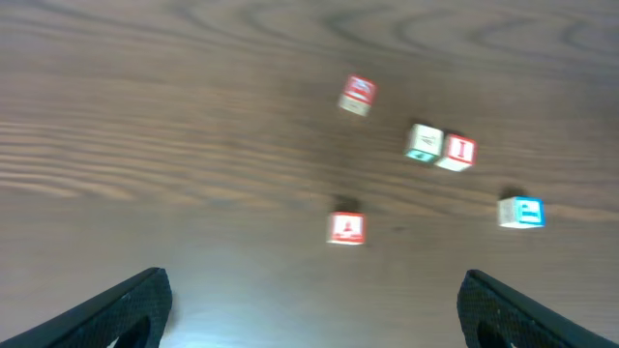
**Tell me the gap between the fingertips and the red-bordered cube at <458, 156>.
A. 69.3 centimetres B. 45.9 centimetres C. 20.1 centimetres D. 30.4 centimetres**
D

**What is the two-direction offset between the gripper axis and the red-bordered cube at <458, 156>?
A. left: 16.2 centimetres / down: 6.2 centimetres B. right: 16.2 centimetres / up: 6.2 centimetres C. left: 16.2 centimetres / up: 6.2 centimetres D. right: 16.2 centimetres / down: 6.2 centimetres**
D

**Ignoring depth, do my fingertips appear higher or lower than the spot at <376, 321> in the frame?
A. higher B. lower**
A

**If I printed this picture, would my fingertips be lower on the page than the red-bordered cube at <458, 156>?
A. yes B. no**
A

